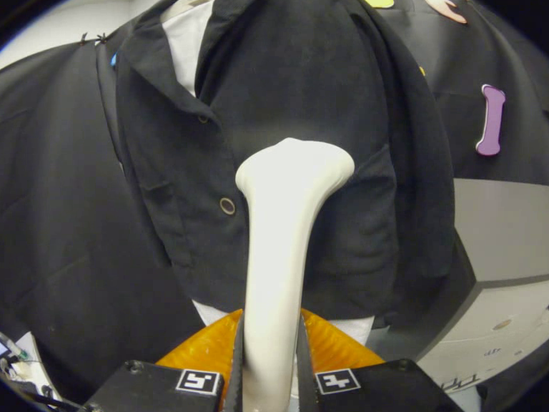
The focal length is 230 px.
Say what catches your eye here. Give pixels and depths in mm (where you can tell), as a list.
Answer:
- black short-sleeved jacket (297, 102): 200 mm
- white garment (185, 34)
- garment steamer (279, 244): 130 mm

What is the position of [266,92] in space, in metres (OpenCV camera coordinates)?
(-0.008, -0.131, 0.205)

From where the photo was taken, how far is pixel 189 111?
0.719 ft

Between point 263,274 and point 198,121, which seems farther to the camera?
point 198,121

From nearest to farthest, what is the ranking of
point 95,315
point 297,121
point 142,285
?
point 297,121
point 95,315
point 142,285

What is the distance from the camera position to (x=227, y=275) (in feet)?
0.997

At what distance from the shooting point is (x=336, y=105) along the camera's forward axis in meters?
0.193

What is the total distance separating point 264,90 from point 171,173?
0.166 metres

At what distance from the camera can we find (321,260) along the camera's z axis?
232mm

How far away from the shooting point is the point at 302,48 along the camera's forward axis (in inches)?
6.95

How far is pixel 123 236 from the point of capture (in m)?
0.849

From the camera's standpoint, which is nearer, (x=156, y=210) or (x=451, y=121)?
(x=156, y=210)

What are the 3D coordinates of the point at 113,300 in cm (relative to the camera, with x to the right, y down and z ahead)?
(-74.4, 47.8, 77.3)

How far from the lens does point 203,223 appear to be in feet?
0.947

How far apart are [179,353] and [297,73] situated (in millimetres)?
262

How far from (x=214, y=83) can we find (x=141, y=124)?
4.97 inches

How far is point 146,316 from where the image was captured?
903mm

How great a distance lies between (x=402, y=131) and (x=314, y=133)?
0.320 ft
